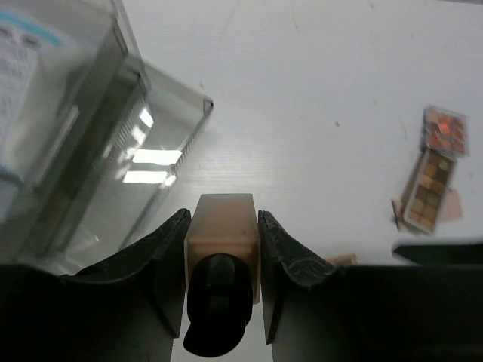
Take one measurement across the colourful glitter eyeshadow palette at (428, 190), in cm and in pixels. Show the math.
Real span ≈ 4.9 cm
Endpoints: (414, 186), (444, 196)
Span in pixels = √((444 − 414)² + (196 − 186)²) = 32 px
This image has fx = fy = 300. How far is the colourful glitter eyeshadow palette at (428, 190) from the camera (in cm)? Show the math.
Distance = focal length × real span / span in pixels = 300 × 4.9 / 32 = 45.9 cm
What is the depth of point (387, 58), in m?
0.460
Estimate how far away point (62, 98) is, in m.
0.241
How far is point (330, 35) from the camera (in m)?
0.450
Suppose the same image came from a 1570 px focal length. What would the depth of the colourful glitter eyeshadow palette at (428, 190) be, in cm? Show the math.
Distance = focal length × real span / span in pixels = 1570 × 4.9 / 32 = 240.4 cm
